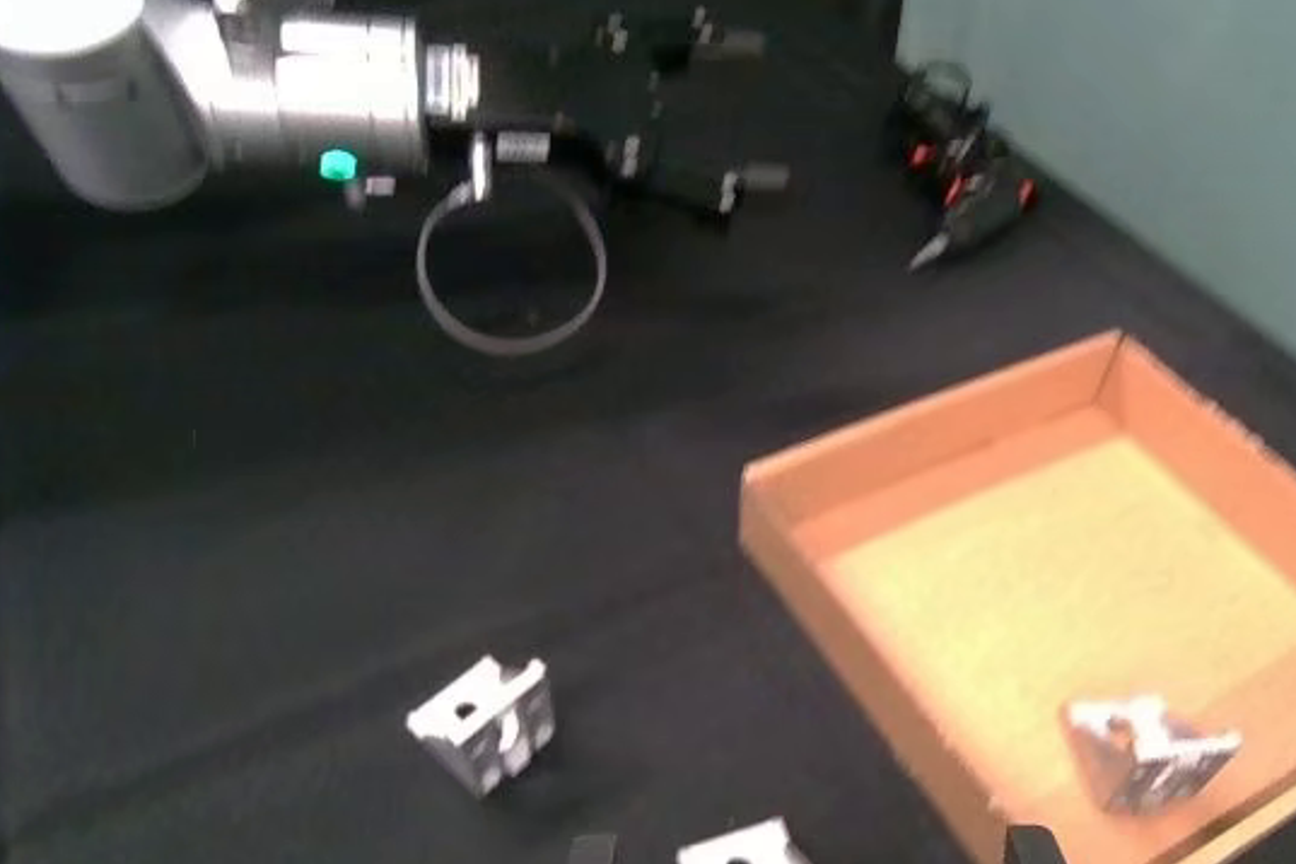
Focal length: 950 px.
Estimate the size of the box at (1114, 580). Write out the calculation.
Actual span ≈ 20.2 cm
Endpoints: (971, 384), (1287, 817)
Span in pixels = √((1287 − 971)² + (817 − 384)²) = 536 px
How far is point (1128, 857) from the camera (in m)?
0.311
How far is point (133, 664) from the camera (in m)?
0.336
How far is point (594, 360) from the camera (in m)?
0.460
